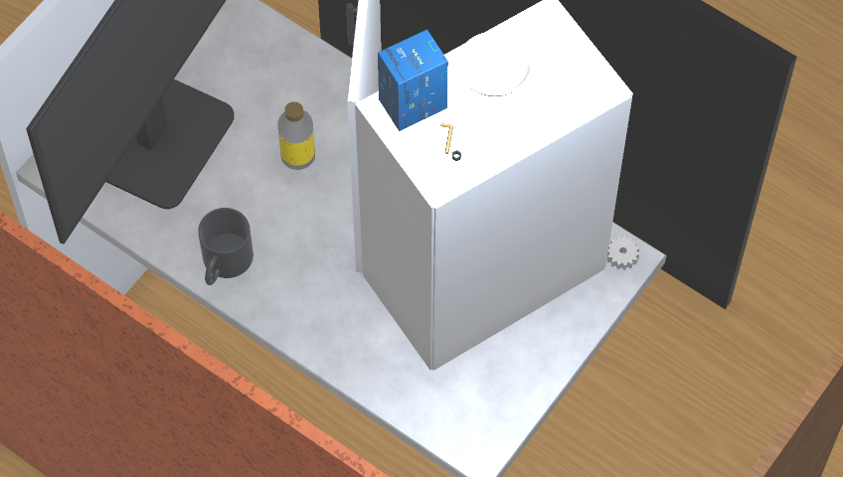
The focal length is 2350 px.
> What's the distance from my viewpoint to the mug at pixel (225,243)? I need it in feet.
12.5 ft
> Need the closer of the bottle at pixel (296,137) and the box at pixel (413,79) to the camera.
the box
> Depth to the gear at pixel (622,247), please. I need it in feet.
12.5 ft
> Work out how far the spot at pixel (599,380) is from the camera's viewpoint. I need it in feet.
14.8 ft
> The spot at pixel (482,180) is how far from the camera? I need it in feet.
10.7 ft
